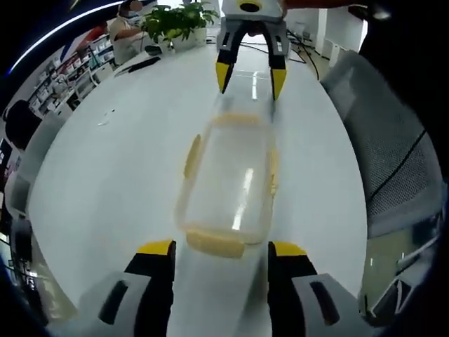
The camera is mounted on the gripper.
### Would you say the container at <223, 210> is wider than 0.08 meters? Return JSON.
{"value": true}

